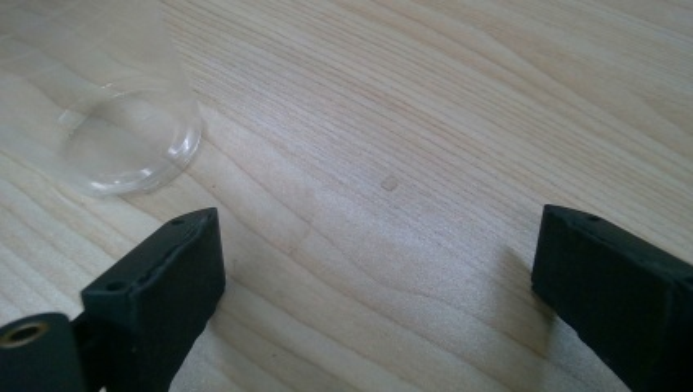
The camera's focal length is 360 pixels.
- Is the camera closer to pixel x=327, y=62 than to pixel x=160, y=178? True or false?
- False
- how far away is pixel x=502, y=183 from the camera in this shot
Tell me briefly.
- About 11.5 centimeters.
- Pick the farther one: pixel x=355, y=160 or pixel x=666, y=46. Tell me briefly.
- pixel x=666, y=46
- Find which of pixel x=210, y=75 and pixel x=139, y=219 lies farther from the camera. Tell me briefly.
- Pixel x=210, y=75, it's more distant.
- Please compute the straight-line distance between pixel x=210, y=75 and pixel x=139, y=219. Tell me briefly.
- About 6.2 centimeters.
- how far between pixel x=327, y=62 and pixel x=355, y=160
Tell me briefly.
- roughly 4.8 centimeters
